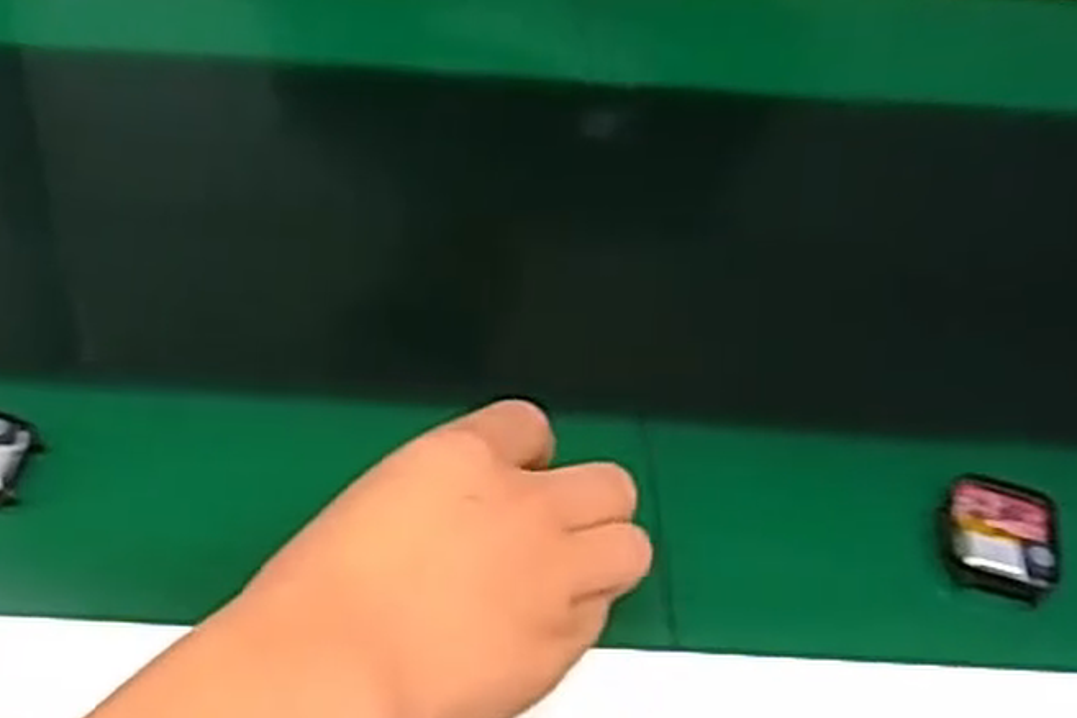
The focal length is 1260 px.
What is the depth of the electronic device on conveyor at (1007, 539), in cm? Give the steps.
Opposite edges: (1000, 480), (1000, 595)
Real size ≈ 4.0 cm
Apparent size = 595 − 480 = 115 px
Distance = focal length × real size ÷ apparent size = 1260 × 4.0 ÷ 115 = 43.8 cm
